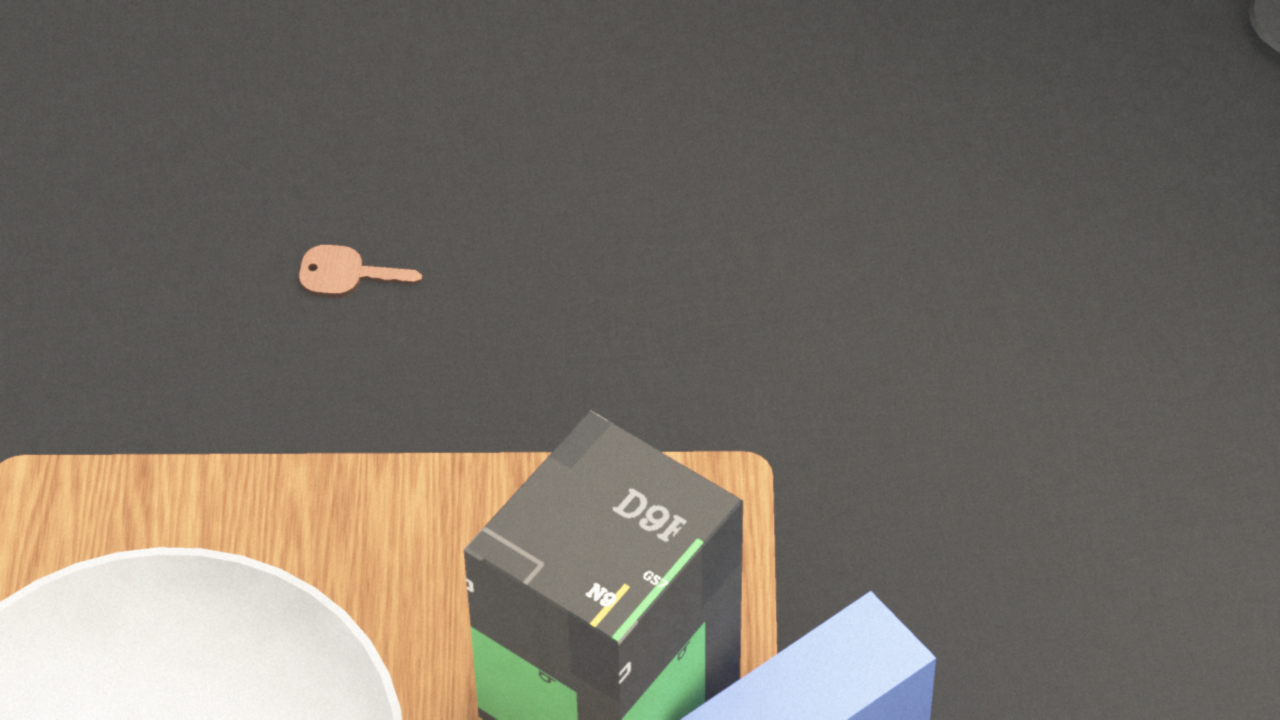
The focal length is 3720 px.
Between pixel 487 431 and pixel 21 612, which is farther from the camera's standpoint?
pixel 487 431

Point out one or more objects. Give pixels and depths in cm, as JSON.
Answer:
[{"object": "box", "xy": [606, 586], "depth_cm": 123.8}]

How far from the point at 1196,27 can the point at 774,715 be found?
1.360 feet

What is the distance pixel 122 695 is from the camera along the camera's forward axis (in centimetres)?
136.1

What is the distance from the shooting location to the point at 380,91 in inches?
60.72

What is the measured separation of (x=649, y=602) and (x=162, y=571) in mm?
218

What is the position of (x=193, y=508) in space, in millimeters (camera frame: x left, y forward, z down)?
(170, 1417, 57)

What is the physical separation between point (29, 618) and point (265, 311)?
18.3 centimetres

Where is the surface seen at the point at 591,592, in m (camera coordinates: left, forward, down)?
(0.016, 1.236, 0.077)

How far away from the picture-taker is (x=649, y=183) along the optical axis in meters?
1.511

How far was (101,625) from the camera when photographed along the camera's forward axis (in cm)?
136.1

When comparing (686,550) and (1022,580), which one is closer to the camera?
(686,550)

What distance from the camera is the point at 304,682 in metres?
1.351

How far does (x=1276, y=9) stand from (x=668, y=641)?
1.486 ft

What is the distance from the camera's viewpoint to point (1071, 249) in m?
1.488

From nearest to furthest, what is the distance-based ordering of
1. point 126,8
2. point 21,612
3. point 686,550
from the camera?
point 686,550
point 21,612
point 126,8

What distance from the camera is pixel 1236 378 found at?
1449 millimetres

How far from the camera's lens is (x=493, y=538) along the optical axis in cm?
125.0
